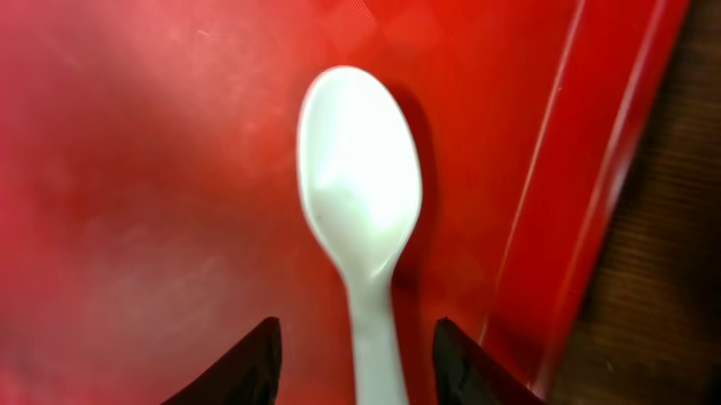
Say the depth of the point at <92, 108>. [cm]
12.5
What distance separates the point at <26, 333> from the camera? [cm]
15.2
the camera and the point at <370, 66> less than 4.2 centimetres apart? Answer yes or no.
no
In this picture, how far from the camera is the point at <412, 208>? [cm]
10.0
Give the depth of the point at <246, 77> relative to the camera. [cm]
11.1
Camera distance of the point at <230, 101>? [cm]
11.4
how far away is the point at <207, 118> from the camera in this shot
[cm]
11.6
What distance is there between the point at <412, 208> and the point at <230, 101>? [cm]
6.5
